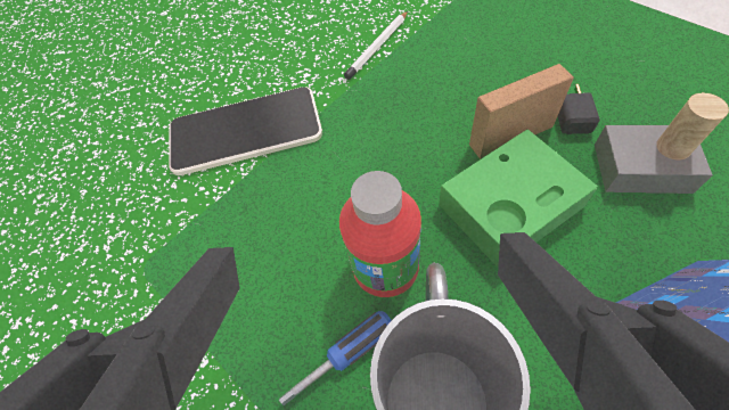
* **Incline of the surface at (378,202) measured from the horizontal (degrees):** 0°
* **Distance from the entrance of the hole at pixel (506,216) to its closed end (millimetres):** 9 mm
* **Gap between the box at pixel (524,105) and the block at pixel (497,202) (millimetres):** 9 mm
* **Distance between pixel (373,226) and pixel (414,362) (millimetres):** 112 mm
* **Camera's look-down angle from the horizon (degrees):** 59°
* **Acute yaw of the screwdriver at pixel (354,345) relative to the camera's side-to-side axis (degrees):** 37°
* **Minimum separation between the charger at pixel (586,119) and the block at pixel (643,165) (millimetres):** 11 mm
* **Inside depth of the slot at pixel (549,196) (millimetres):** 5 mm
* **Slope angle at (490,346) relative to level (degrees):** 90°
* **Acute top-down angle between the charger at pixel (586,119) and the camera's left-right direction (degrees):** 88°
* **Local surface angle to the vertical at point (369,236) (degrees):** 32°
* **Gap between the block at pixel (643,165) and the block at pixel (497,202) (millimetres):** 25 mm
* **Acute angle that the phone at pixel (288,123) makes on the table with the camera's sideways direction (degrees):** 14°
